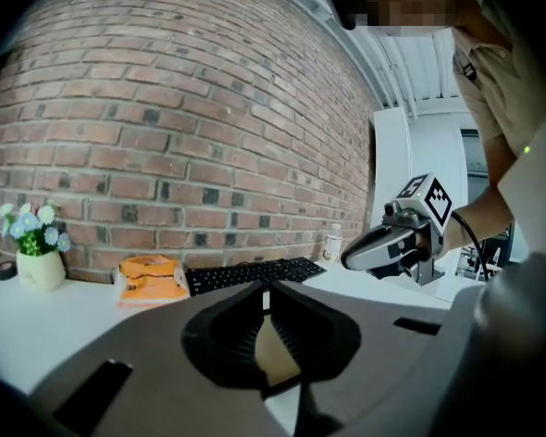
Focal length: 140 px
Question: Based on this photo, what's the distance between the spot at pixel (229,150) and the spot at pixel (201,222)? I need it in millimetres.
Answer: Close to 211 millimetres.

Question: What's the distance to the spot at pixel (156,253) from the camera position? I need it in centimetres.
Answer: Estimated at 27.6 centimetres.

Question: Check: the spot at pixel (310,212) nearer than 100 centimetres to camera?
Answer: yes

